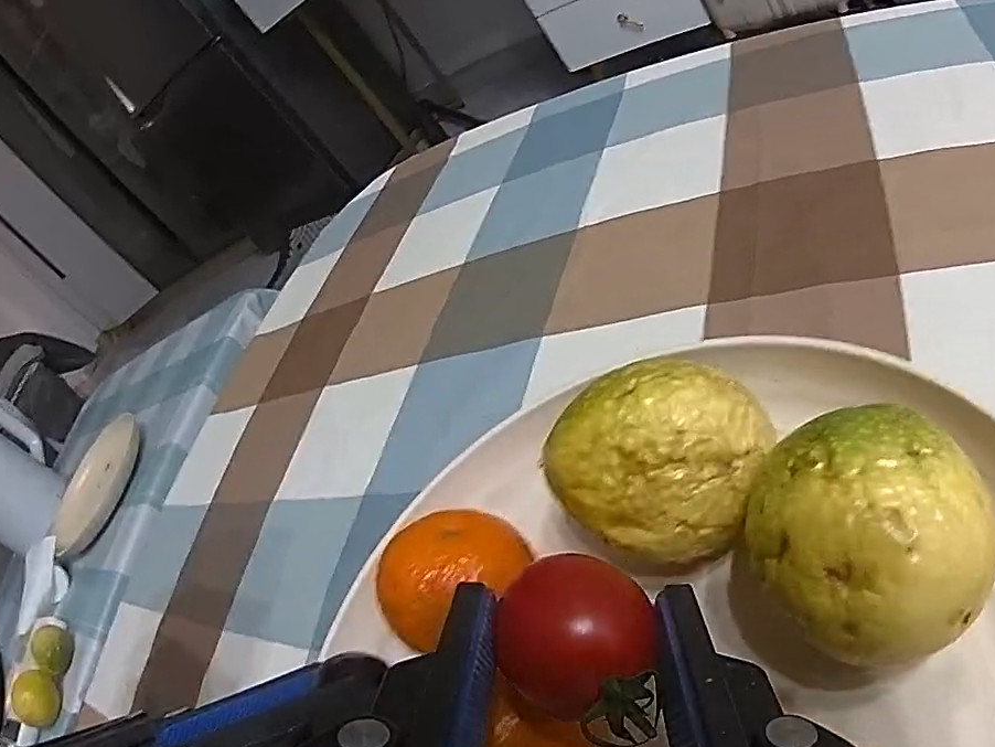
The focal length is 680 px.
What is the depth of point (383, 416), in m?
0.28
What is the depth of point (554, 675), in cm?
10.8
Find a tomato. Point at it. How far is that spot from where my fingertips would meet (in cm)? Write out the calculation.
Where the fingertips would meet: pixel (576, 631), depth ≈ 12.9 cm
Tomato: pixel (574, 629), depth ≈ 10.9 cm
Ahead = object depth − fingertip depth = 10.9 − 12.9 = -2.0 cm
Right of the fingertips ≈ -0.1 cm
Down from the fingertips ≈ -0.6 cm
Total distance = √(ahead² + right² + down²) = √((-2.0)² + (-0.1)² + (-0.6)²) = 2.1 cm
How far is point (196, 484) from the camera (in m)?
0.35
